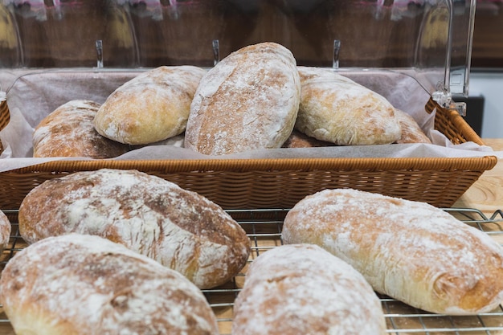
Q1. Looking at this picture, how long is the floured bread loaf at pixel (141, 220)?
A1. approx. 0.227 m

Q2. how long is the woven basket rim at pixel (269, 163) actually, not in the image
A2. approx. 0.549 m

Q3. Give me the depth of the woven basket rim at pixel (269, 163).
A3. approx. 1.085 m

Q4. What's the z-distance of the floured bread loaf at pixel (141, 220) from the camera?
A4. approx. 0.955 m

